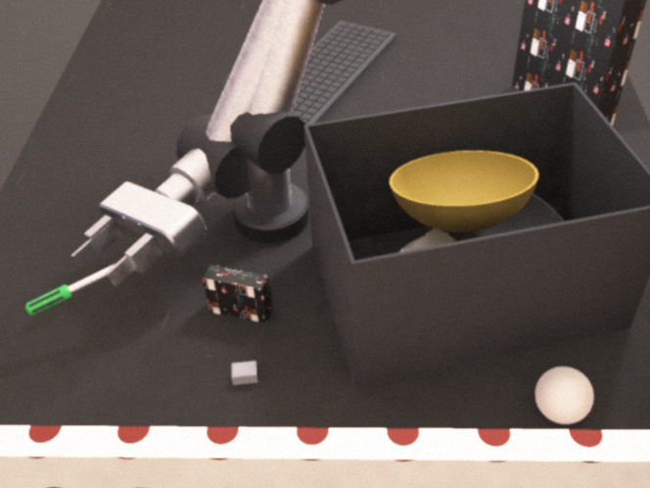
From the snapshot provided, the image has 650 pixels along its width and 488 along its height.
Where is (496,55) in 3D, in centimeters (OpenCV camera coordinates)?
(34.2, -37.5, 151.6)

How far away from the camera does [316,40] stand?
1.58 metres

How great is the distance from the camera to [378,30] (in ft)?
5.14

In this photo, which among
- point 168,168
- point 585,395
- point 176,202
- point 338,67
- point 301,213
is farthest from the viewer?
point 338,67

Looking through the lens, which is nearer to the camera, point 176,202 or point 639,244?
point 639,244

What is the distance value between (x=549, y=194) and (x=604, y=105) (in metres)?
0.23

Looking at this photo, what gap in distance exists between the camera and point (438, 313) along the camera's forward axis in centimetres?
89.7

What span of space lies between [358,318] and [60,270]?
19.68 inches

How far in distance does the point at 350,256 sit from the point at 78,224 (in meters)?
0.56

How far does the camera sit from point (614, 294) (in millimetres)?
949

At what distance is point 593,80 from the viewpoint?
1.25 metres

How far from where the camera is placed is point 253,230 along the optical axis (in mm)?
1137

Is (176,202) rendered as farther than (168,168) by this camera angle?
No

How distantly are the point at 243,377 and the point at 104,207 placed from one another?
0.31m

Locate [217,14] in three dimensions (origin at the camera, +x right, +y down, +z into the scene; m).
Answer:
(-0.234, -0.502, 1.679)

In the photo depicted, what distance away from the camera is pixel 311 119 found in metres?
1.36

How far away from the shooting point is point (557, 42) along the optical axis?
1.29 metres
